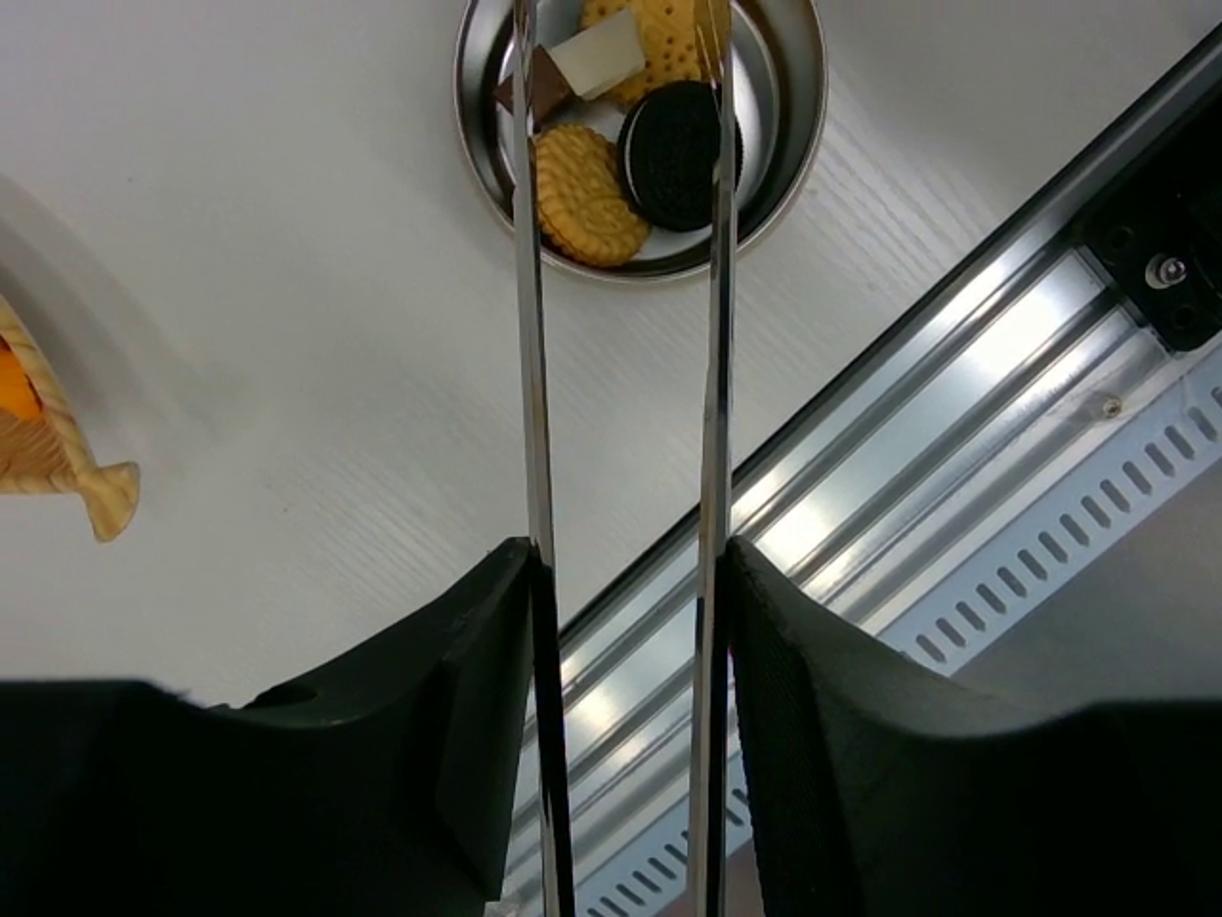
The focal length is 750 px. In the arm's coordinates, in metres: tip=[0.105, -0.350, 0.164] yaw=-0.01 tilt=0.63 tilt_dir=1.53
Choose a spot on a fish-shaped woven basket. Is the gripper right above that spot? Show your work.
Fish-shaped woven basket: pixel (44, 453)
Where the gripper would land: (620, 416)
Error right in the image ≈ -0.207 m
Error up in the image ≈ -0.005 m
Image right, in the arm's axes = (cos(yaw), sin(yaw)) = (cos(-0.01), sin(-0.01)) = (1.000, -0.010)
Image up, in the arm's axes = (-sin(yaw), cos(yaw)) = (0.010, 1.000)
Move = error right × image right + error up × image up = -0.207 × (1.000, -0.010) + (-0.005) × (0.010, 1.000) = (-0.207, -0.003) m
Target = tip + move = (0.105, -0.350) + (-0.207, -0.003) = (-0.102, -0.353) m
Length of the move = √((-0.207)² + (-0.003)²) = 0.207 m
Lined up (within 0.02 m)? 0.207 ≥ 0.02, so no
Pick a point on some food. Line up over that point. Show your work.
Food: pixel (587, 218)
Where the gripper would land: (620, 416)
Error right in the image ≈ -0.010 m
Error up in the image ≈ 0.073 m
Image right, in the arm's axes = (cos(yaw), sin(yaw)) = (cos(-0.01), sin(-0.01)) = (1.000, -0.010)
Image up, in the arm's axes = (-sin(yaw), cos(yaw)) = (0.010, 1.000)
Move = error right × image right + error up × image up = -0.010 × (1.000, -0.010) + 0.073 × (0.010, 1.000) = (-0.009, 0.073) m
Target = tip + move = (0.105, -0.350) + (-0.009, 0.073) = (0.096, -0.277) m
Length of the move = √((-0.009)² + 0.073²) = 0.074 m
Lined up already (within 0.02 m)? 0.074 ≥ 0.02, so no
